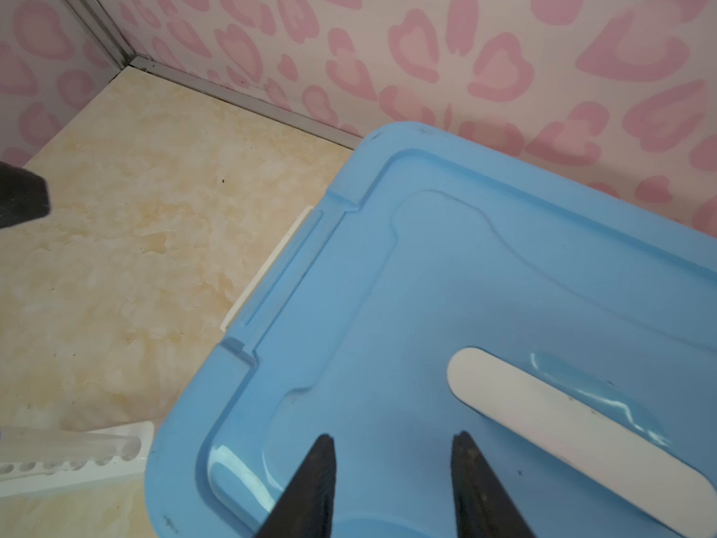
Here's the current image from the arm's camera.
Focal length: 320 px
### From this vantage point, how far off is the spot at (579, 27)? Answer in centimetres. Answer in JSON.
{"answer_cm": 23.2}

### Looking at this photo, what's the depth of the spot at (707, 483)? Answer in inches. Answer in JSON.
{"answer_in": 4.5}

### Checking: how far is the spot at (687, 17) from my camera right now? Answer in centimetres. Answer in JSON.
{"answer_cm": 19.5}

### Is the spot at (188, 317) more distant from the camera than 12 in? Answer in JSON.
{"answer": true}

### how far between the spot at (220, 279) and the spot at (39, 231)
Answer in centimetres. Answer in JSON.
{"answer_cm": 26.6}

